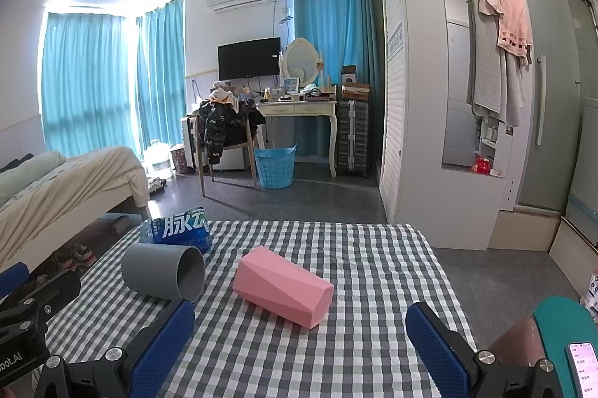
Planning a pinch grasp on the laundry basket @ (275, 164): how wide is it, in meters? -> 0.298 meters
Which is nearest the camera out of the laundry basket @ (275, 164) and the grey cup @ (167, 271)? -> The grey cup
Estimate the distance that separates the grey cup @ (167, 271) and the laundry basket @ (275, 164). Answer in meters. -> 1.806 meters
